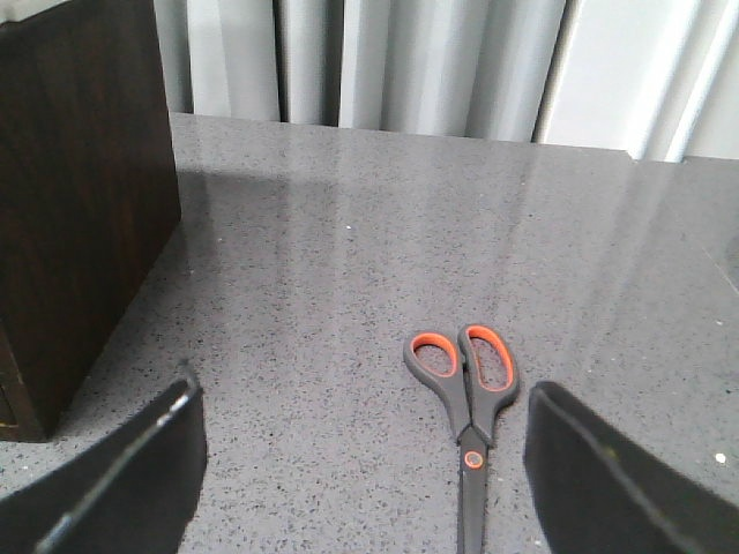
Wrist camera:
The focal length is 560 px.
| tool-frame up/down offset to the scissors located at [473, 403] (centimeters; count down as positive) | 13.8 |
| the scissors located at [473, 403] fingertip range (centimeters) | 25.7 |
